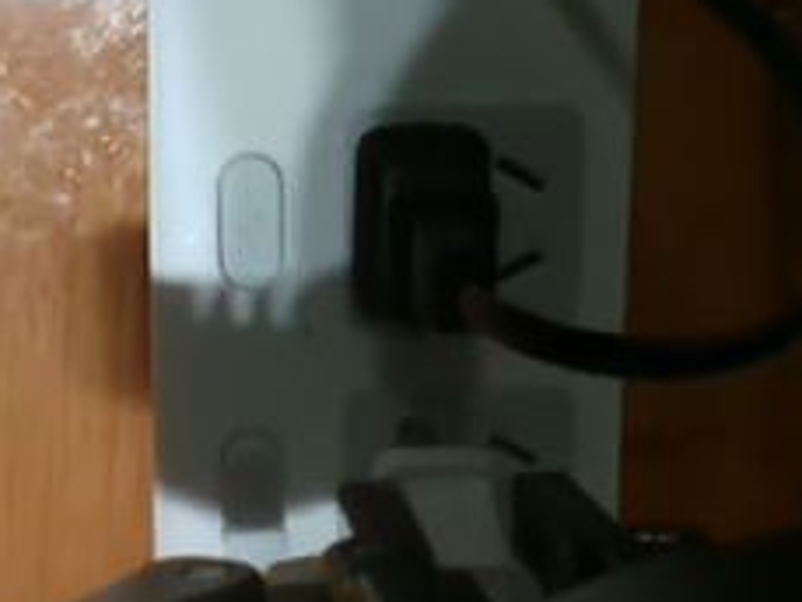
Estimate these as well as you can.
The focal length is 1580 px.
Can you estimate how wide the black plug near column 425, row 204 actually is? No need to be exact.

The span of the black plug near column 425, row 204 from edge to edge is 2 centimeters.

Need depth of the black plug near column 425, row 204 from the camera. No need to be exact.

From the viewpoint of this photo, the black plug near column 425, row 204 is 22 centimeters away.

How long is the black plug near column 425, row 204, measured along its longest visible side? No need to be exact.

The object referred to as the black plug near column 425, row 204 is roughly 3 centimeters long.

